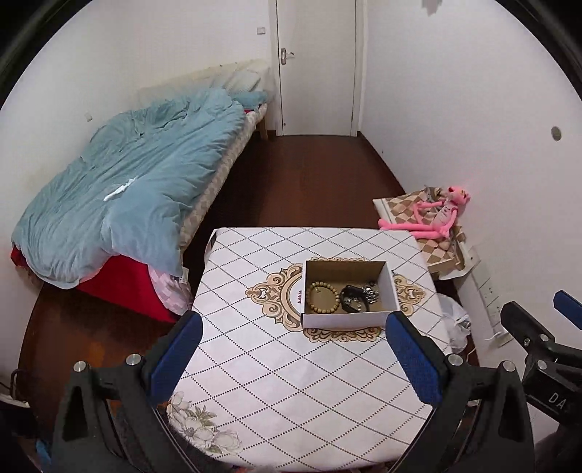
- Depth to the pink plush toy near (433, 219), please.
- I'd estimate 94.2 centimetres.
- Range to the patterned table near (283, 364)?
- 37.5 centimetres or so.
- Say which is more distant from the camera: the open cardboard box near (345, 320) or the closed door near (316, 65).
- The closed door sits farther back.
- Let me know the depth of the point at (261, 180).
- 165.9 centimetres, roughly.
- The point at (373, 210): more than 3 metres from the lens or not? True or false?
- false
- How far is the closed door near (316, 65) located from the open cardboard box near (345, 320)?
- 241.2 centimetres
